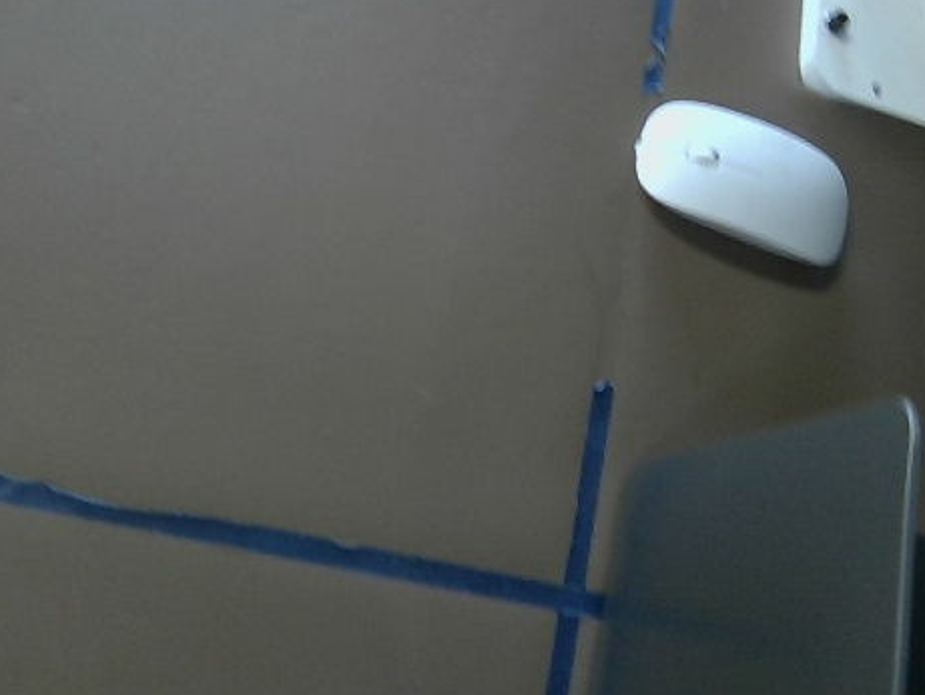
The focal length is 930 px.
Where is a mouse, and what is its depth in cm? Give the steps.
Position in the image: (721, 165)
Edges: (640, 135), (846, 218)
Span in the image = √((846 − 640)² + (218 − 135)²) = 222 px
Physical span ≈ 11.0 cm
Distance from the camera = focal length × physical span / span in the image = 930 × 11.0 / 222 = 46.1 cm
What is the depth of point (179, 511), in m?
0.341
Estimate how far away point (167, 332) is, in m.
0.358
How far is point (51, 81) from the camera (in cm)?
37.1
